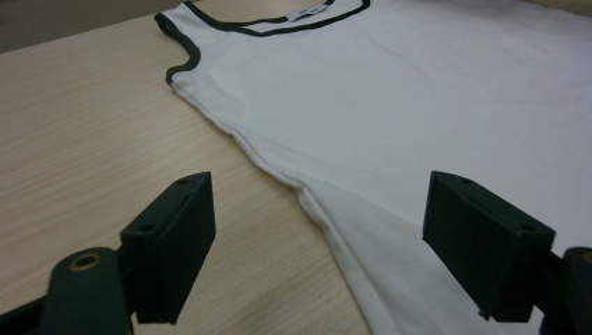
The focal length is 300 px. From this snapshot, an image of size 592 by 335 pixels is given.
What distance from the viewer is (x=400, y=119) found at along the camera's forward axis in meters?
0.197

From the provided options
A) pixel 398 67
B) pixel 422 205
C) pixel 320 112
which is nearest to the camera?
pixel 422 205

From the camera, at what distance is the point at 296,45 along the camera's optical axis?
0.296m

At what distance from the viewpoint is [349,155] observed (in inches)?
6.98

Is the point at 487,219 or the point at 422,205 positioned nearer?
the point at 487,219

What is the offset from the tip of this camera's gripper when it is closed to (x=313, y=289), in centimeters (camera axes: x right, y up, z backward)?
(-0.2, -4.2, -1.0)

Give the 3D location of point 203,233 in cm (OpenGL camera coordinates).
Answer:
(-2.7, -1.9, -8.9)

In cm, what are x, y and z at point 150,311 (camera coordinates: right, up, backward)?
(-3.3, -3.3, -6.9)

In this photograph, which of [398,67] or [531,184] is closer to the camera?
[531,184]

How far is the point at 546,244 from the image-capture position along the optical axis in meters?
0.064

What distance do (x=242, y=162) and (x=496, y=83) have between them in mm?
190

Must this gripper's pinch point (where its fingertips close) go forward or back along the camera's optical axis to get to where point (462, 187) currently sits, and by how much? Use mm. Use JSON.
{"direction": "back", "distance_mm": 28}

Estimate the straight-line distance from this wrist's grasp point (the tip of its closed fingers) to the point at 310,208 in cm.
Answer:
4.0

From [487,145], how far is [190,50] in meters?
0.277

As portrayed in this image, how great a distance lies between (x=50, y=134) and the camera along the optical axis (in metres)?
0.224

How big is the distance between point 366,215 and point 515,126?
0.117 metres

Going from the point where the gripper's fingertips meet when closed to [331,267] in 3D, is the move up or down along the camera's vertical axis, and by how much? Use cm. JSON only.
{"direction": "down", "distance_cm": 3.5}

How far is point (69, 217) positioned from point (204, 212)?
12.2 centimetres

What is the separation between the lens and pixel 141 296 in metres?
0.068

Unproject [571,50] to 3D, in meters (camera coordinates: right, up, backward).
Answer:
(0.218, 0.092, -0.238)

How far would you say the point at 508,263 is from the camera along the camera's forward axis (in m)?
0.066

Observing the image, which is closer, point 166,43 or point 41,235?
point 41,235

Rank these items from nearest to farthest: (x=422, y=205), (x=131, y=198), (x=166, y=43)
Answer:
(x=422, y=205) → (x=131, y=198) → (x=166, y=43)

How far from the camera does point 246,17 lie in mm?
375

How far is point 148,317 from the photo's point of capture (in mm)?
69

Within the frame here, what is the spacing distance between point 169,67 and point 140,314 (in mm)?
270

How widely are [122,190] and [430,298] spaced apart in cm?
16.8
